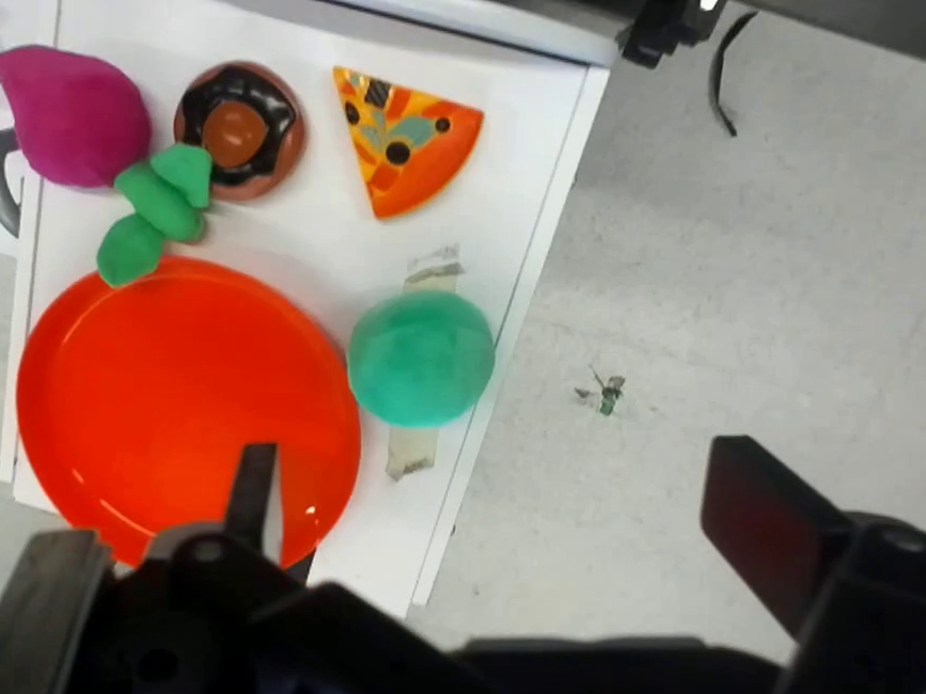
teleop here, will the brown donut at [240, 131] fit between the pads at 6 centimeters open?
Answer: Yep
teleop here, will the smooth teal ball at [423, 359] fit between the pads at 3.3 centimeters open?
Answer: Nope
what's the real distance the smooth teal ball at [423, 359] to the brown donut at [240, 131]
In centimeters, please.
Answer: 12.9 centimeters
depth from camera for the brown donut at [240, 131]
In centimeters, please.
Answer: 34.6 centimeters
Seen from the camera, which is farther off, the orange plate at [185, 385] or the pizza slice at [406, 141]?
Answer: The orange plate
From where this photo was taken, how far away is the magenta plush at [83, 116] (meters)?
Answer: 0.336 meters
